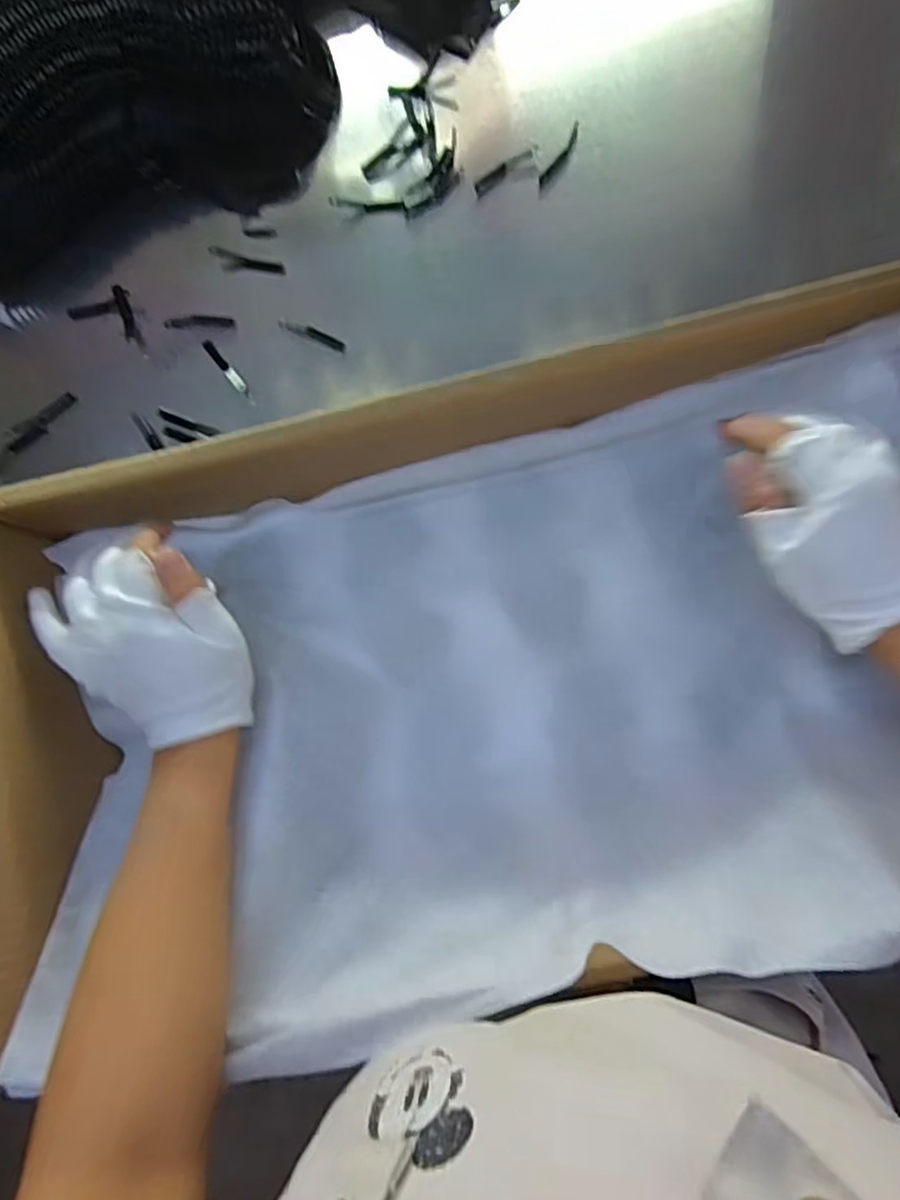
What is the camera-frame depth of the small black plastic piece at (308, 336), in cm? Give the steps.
Opposite edges: (279, 321), (346, 348)
Physical size across the line of sight ≈ 5.1 cm
Size in the image = √((346 − 279)² + (348 − 321)²) = 72 px
Focal length ≈ 650 px
Depth = focal length × physical size / size in the image = 650 × 5.1 / 72 = 46.0 cm
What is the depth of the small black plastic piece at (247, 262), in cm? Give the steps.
Opposite edges: (208, 252), (285, 273)
Physical size across the line of sight ≈ 5.7 cm
Size in the image = √((285 − 208)² + (273 − 252)²) = 80 px
Depth = focal length × physical size / size in the image = 650 × 5.7 / 80 = 46.3 cm
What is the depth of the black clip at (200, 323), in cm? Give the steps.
Opposite edges: (164, 322), (236, 322)
Physical size across the line of sight ≈ 5.2 cm
Size in the image = 236 − 164 = 72 px
Depth = focal length × physical size / size in the image = 650 × 5.2 / 72 = 46.9 cm
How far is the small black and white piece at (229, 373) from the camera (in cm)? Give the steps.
Opposite edges: (202, 341), (251, 399)
Physical size across the line of sight ≈ 5.2 cm
Size in the image = √((251 − 202)² + (399 − 341)²) = 76 px
Depth = focal length × physical size / size in the image = 650 × 5.2 / 76 = 44.5 cm
